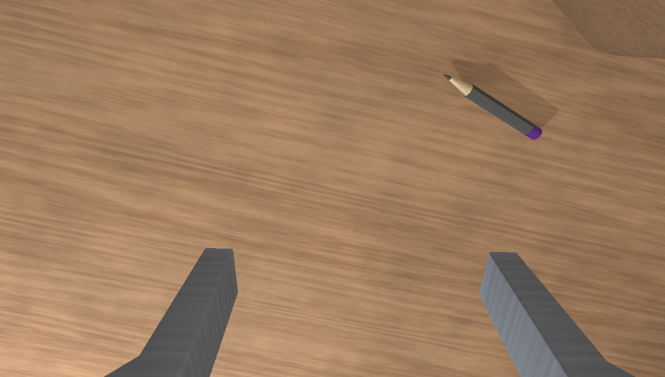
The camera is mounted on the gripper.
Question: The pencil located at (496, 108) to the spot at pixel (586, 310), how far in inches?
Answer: 8.7

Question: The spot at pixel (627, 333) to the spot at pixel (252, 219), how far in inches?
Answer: 14.6

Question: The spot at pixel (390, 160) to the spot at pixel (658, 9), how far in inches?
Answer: 6.8

